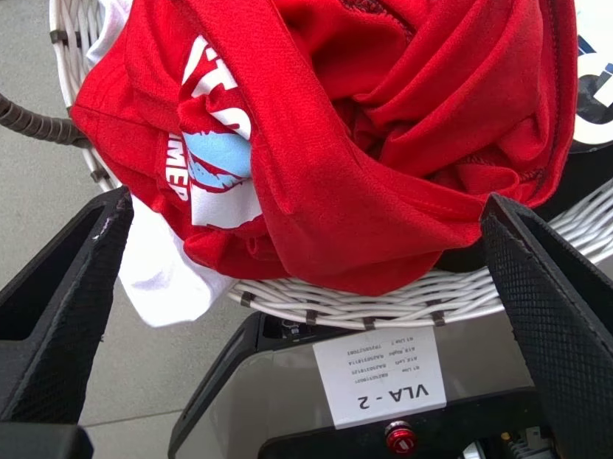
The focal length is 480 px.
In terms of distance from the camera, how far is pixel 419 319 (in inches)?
13.09

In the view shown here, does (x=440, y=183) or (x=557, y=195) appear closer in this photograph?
(x=440, y=183)

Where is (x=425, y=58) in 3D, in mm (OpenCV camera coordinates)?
(44, -65, 184)

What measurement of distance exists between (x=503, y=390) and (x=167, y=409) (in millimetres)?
508

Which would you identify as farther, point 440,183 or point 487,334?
point 487,334

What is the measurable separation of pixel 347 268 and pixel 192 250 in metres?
0.090

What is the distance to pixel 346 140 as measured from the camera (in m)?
0.172

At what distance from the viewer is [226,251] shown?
0.256 meters

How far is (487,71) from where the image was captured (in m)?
0.189

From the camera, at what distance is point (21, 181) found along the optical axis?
0.621 m

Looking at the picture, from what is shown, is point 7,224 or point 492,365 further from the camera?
point 7,224

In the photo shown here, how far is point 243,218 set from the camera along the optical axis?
0.209 m

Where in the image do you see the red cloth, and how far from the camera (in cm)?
(368, 123), 20.1 cm

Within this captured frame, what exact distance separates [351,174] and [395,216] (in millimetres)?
30

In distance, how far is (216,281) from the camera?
281mm

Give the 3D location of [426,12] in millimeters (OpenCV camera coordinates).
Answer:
(46, -83, 187)

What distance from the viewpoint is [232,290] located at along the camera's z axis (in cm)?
30.6

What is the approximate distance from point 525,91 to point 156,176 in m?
0.172
